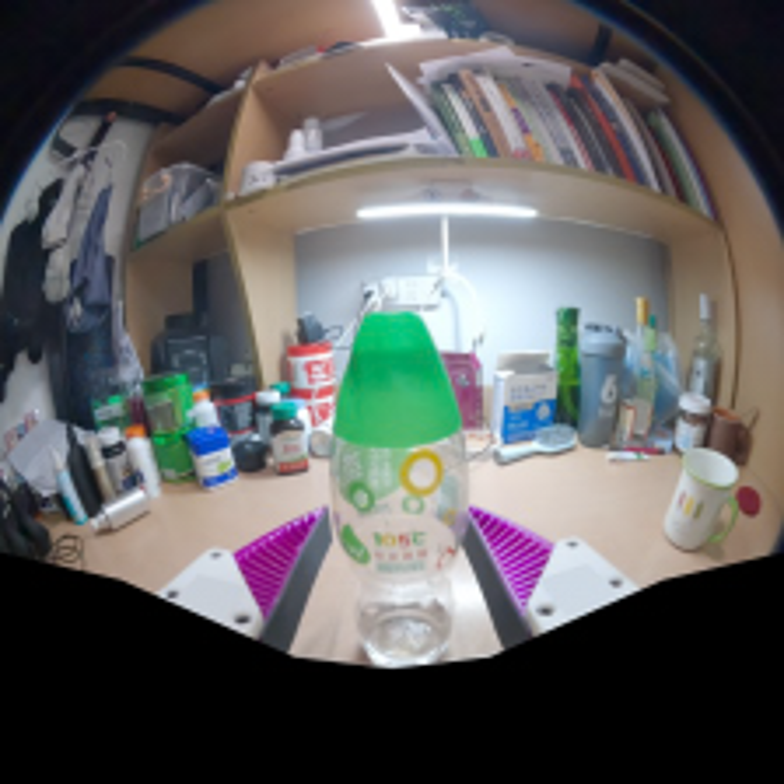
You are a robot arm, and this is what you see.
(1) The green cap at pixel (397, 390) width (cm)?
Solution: 3.9
